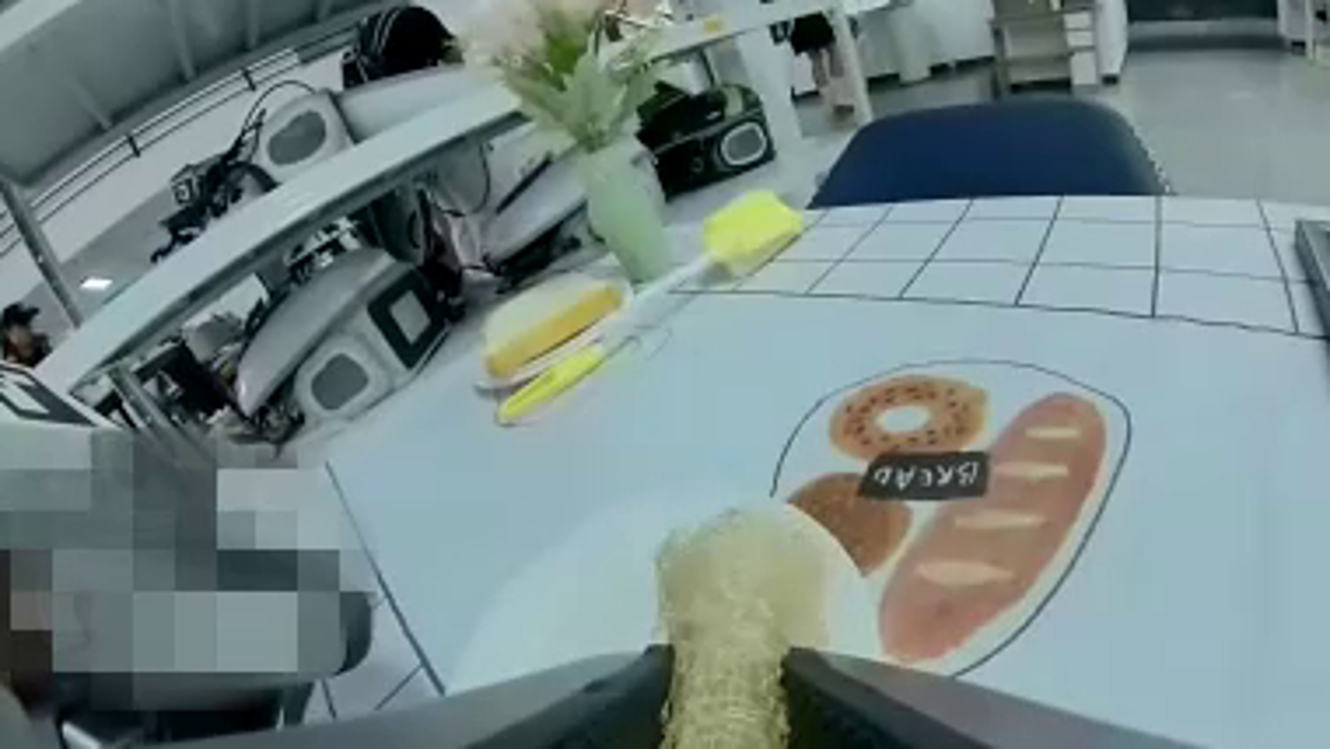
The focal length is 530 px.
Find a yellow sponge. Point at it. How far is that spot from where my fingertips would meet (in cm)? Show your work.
Where the fingertips would meet: at (695, 644), depth ≈ 10.7 cm
Yellow sponge: at (551, 309), depth ≈ 39.3 cm
Forward = object depth − fingertip depth = 39.3 − 10.7 = 28.6 cm
Right of the fingertips ≈ -12.9 cm
Down from the fingertips ≈ -11.9 cm
Distance = √(forward² + right² + down²) = √(28.6² + (-12.9)² + (-11.9)²) = 33.6 cm
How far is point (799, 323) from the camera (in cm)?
32.0
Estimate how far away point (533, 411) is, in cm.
35.1
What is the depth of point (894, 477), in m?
0.197
